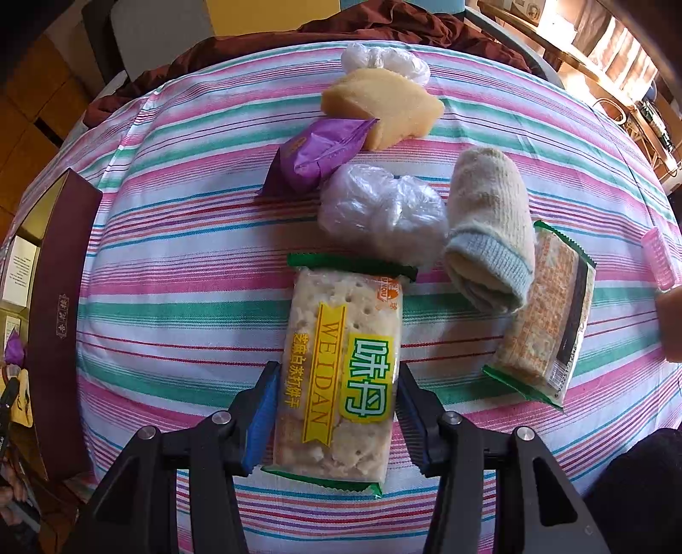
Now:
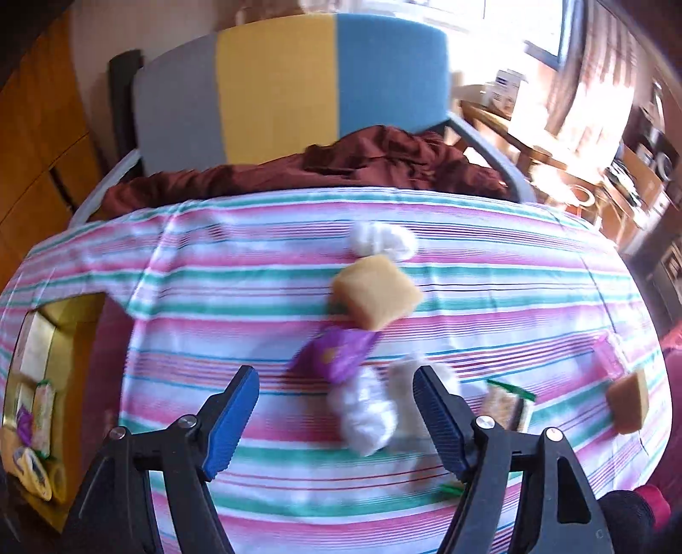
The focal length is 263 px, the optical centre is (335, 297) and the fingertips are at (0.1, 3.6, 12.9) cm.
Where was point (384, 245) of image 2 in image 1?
[389, 67]
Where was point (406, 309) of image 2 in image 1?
[420, 120]
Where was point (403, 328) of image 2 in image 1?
[418, 149]
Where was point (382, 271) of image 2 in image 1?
[386, 79]
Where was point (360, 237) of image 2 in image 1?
[358, 57]
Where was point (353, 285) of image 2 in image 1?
[347, 90]
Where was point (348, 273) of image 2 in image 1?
[340, 83]
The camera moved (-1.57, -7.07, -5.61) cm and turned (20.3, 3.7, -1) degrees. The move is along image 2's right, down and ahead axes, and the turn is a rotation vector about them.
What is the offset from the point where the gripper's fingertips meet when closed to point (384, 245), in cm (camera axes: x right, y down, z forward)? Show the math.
Same point in image 1: (389, 67)
Lens distortion: too large to triangulate
Estimated depth: about 26.4 cm
Right of the camera: about 5.1 cm
Down from the camera: about -5.4 cm
Offset = (right, down, depth) - fingertips = (5.1, -5.4, 26.4) - (0.1, 3.6, 12.9) = (5.0, -9.0, 13.5) cm
Between the fingers? no
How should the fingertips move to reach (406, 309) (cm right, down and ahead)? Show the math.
Same point in image 1: (420, 120)
Lens distortion: too large to triangulate
Estimated depth: about 21.7 cm
Right of the camera = (x - centre x) * depth / focal length = (406 - 335) * 21.7 / 263 = 5.9 cm
Down from the camera = (y - centre y) * depth / focal length = (309 - 297) * 21.7 / 263 = 1.0 cm
Offset = (right, down, depth) - fingertips = (5.9, 1.0, 21.7) - (0.1, 3.6, 12.9) = (5.8, -2.6, 8.8) cm
Between the fingers? no
